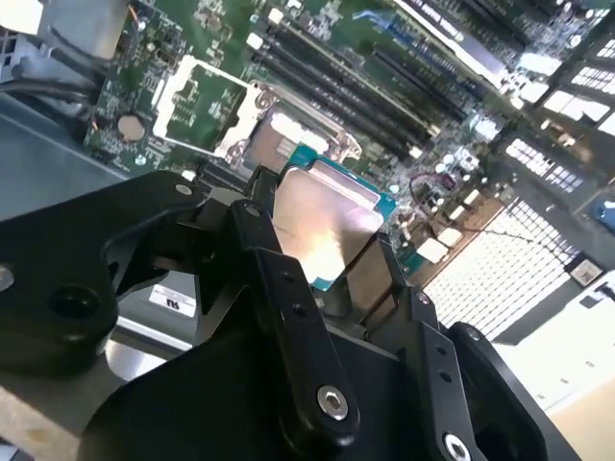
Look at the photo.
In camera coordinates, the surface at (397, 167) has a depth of 319 mm.
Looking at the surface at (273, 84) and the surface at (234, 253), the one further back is the surface at (273, 84).
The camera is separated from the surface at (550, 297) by 225 mm.
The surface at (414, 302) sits 113 mm from the camera.
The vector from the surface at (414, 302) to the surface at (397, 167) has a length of 223 mm.
